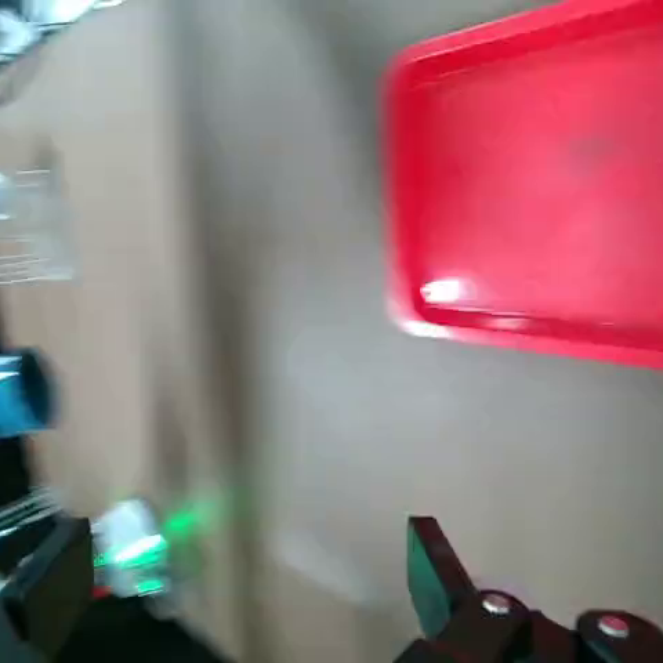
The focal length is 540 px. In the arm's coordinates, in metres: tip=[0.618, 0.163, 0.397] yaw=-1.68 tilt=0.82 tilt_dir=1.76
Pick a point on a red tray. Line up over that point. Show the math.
Red tray: pixel (555, 131)
Where the gripper would land: (633, 286)
Gap right in the image: about -0.075 m
Gap up in the image: about 0.115 m
Image right, in the arm's axes = (cos(yaw), sin(yaw)) = (cos(-1.68), sin(-1.68)) = (-0.109, -0.994)
Image up, in the arm's axes = (-sin(yaw), cos(yaw)) = (0.994, -0.109)
Move = gap right * image right + gap up * image up = -0.075 * (-0.109, -0.994) + 0.115 * (0.994, -0.109) = (0.122, 0.062) m
Goal = tip + move = (0.618, 0.163) + (0.122, 0.062) = (0.740, 0.225) m
Length of the move = sqrt(0.122^2 + 0.062^2) = 0.137 m
Lined up before moving (within 0.02 m)? 0.137 >= 0.02, so no
